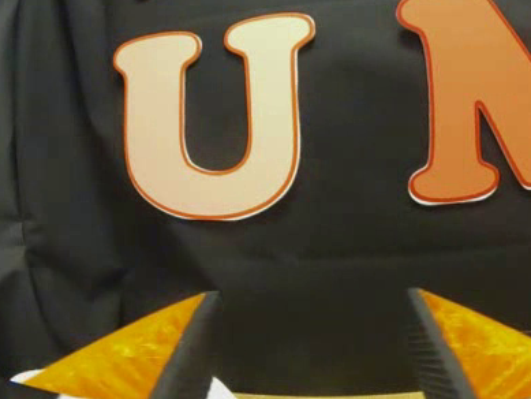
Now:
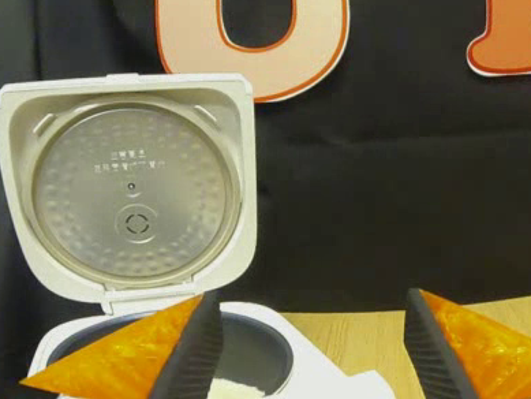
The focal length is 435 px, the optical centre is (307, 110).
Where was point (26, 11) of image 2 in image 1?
[5, 103]
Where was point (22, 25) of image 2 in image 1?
[1, 117]
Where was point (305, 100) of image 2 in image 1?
[258, 221]
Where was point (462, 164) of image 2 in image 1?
[403, 281]
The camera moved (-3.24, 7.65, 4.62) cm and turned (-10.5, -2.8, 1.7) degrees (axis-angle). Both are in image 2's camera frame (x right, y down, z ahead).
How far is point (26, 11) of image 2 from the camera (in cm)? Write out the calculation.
In image 1: (5, 103)
Lens distortion: too large to triangulate
Depth by eye ≈ 67.7 cm
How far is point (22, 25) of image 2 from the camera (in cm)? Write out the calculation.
In image 1: (1, 117)
Lens distortion: too large to triangulate
Depth by eye ≈ 66.3 cm
